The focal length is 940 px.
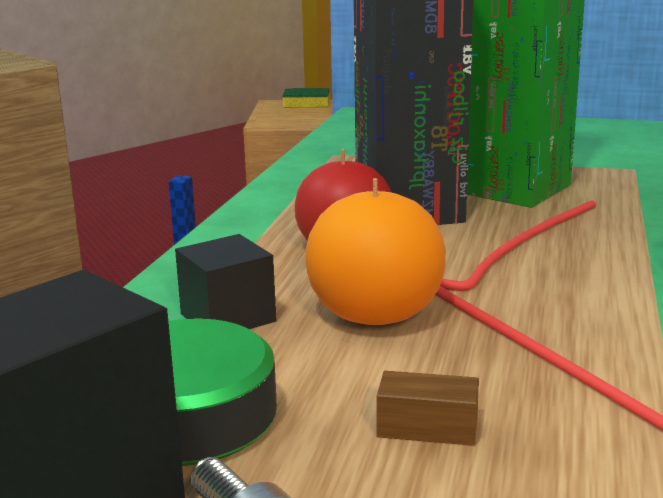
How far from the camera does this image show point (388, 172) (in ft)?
2.196

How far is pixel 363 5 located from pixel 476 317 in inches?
9.81

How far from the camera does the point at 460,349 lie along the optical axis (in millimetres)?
511

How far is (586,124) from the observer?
37.74 inches

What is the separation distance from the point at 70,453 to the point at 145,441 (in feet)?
0.109

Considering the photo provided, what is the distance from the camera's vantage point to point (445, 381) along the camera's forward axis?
43.4 centimetres

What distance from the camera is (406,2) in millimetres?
628

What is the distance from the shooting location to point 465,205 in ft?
2.265

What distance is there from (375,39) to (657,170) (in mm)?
313

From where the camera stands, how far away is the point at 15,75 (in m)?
1.507

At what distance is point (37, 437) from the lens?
323mm

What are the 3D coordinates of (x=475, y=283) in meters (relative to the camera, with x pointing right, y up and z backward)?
(0.089, -0.021, -0.585)

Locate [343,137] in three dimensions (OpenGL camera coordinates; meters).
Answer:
(0.012, 0.111, -0.932)

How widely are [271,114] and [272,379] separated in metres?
1.376
